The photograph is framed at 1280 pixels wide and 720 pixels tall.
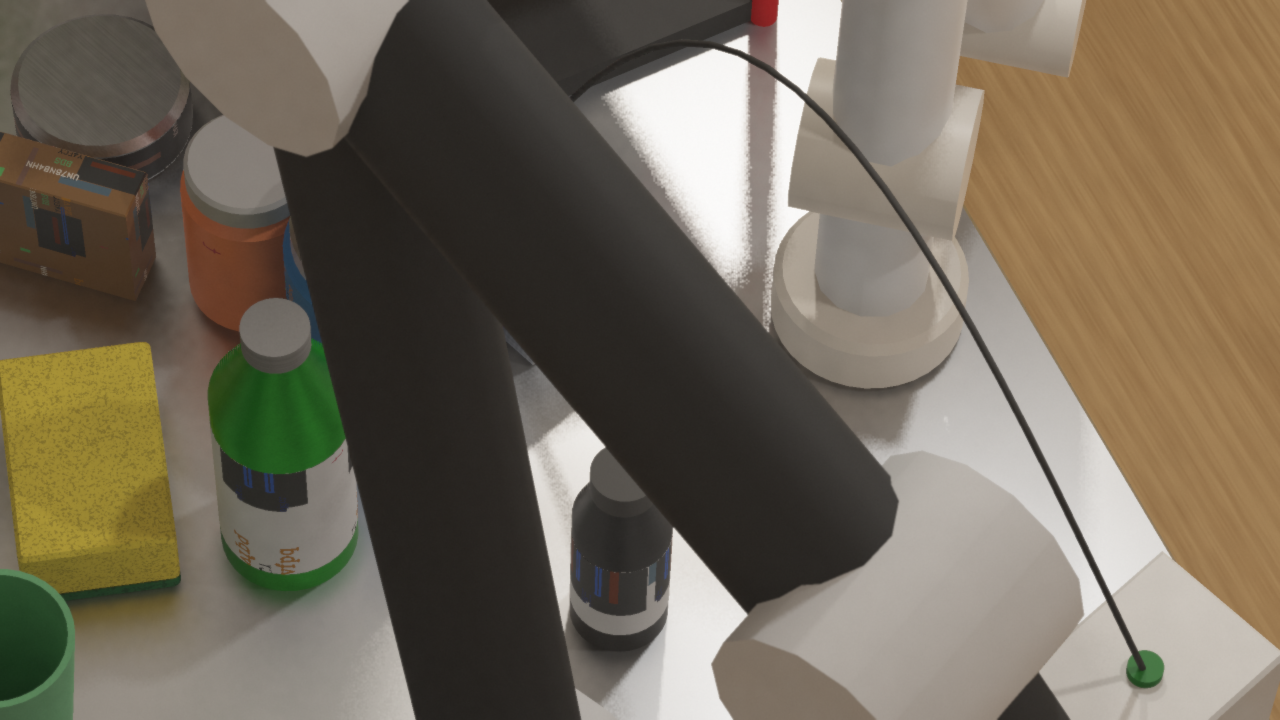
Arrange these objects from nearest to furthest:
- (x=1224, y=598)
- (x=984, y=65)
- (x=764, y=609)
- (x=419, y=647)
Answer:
1. (x=764, y=609)
2. (x=419, y=647)
3. (x=1224, y=598)
4. (x=984, y=65)

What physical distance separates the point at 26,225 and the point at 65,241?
0.019 metres

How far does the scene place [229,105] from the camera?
1533 mm

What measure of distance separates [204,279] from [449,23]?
2.180 ft

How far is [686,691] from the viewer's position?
81.52 inches

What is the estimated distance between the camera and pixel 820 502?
148.3 cm

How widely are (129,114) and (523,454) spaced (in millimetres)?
536

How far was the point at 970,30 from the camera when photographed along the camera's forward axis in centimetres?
213.0

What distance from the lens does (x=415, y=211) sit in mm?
1508

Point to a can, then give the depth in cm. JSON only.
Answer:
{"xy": [104, 93], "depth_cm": 220.0}

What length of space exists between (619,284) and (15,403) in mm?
672

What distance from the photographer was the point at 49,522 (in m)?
2.064

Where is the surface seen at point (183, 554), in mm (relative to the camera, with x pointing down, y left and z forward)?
(88, 207, 2103)

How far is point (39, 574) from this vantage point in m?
2.064

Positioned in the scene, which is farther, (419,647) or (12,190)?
(12,190)

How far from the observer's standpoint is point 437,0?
58.90 inches

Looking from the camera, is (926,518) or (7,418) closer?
(926,518)

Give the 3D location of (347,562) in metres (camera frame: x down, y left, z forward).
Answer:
(0.092, 0.132, 2.102)
